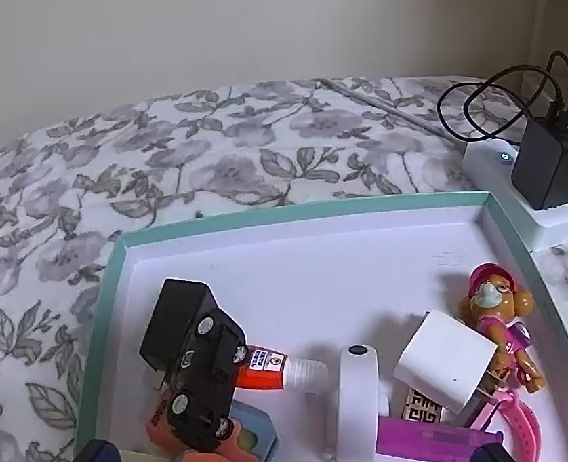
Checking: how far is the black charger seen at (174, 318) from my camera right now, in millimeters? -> 227 millimeters
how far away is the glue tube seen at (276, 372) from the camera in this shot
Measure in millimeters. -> 216 millimeters
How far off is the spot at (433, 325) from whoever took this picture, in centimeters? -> 20.1 centimeters
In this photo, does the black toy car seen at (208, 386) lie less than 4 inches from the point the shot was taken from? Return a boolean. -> False
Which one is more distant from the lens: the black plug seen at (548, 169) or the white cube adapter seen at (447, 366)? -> The black plug
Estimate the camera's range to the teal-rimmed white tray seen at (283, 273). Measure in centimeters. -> 29.2 centimeters
